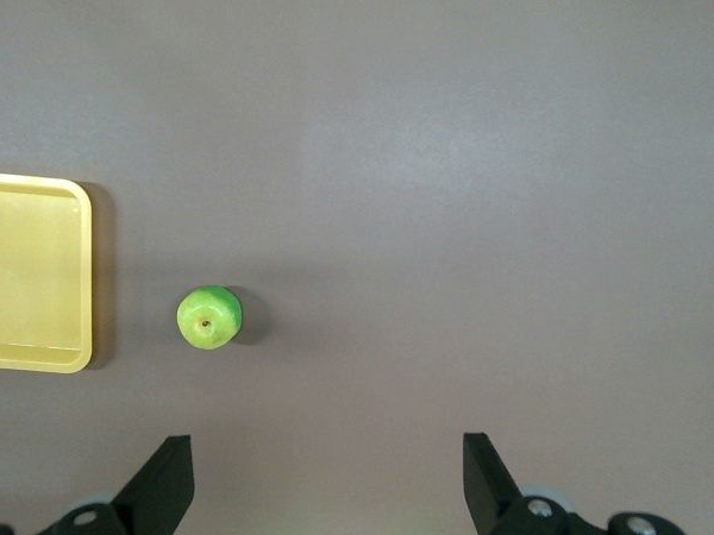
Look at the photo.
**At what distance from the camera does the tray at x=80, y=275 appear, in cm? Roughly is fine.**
~61 cm.

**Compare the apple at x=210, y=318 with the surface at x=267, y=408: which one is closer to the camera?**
The apple at x=210, y=318.

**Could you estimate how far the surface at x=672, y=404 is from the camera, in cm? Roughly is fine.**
~66 cm.

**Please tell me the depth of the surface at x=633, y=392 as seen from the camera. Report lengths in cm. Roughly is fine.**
~65 cm.

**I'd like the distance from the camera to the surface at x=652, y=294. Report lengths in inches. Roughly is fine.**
~25 in.

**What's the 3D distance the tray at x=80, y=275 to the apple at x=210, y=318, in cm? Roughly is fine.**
~19 cm.

